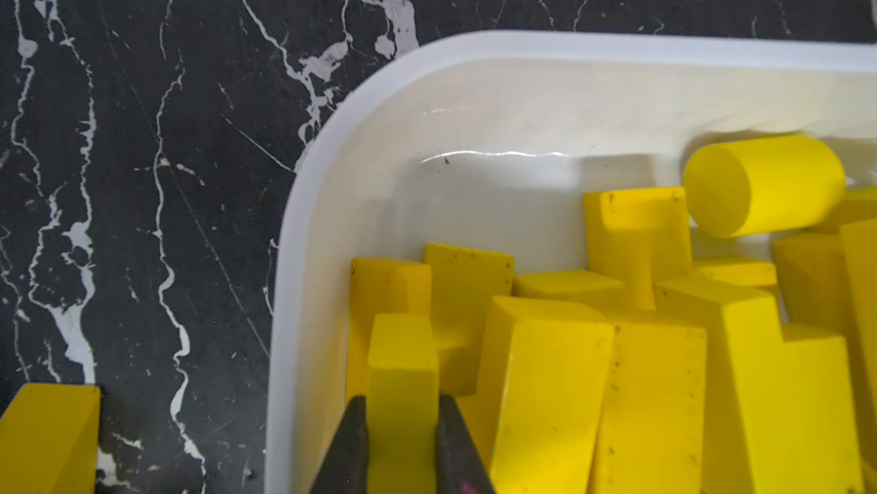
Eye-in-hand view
(1) The tub located at (315,188) sideways from the fingers: how far, in cm?
Solution: 1.9 cm to the left.
(2) in the cam frame, jaws up or down toward the tub located at (315,188)
Solution: Up.
(3) How much farther forward along the gripper's axis is the tub located at (315,188) than the fingertips, in cm?
Solution: 1.5 cm.
